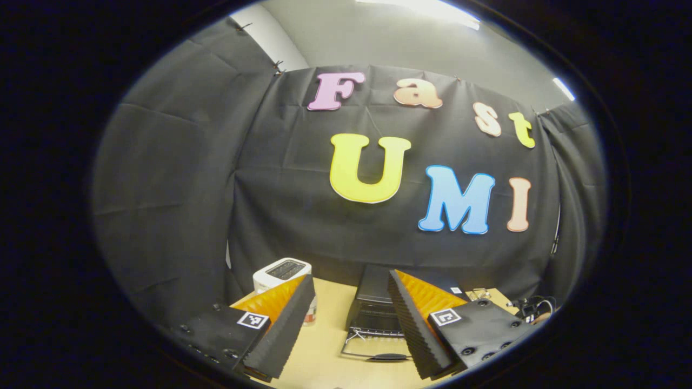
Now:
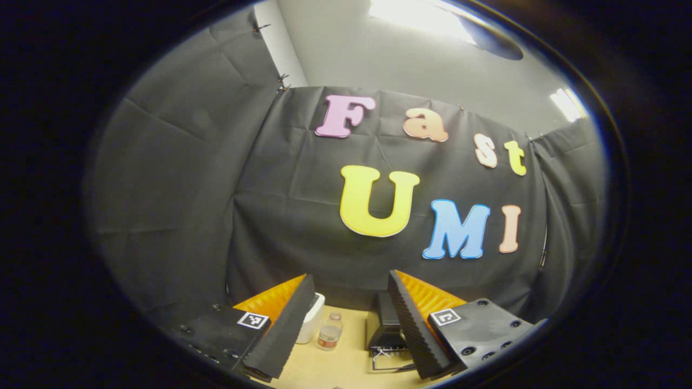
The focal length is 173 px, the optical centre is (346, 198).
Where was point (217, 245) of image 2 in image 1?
[218, 218]
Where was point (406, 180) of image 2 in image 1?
[396, 144]
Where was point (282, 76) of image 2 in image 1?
[277, 63]
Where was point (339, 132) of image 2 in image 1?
[330, 105]
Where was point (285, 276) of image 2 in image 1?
[281, 248]
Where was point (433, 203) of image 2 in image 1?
[428, 169]
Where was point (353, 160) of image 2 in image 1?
[343, 129]
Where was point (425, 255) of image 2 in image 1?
[421, 226]
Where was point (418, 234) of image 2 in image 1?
[413, 202]
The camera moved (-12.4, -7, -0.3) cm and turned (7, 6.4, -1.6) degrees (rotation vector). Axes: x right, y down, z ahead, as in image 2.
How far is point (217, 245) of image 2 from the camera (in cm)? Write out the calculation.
Match in image 1: (218, 218)
Lens distortion: too large to triangulate
Depth by eye ≈ 58.0 cm
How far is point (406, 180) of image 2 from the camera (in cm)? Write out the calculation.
Match in image 1: (396, 144)
Lens distortion: too large to triangulate
Depth by eye ≈ 76.2 cm
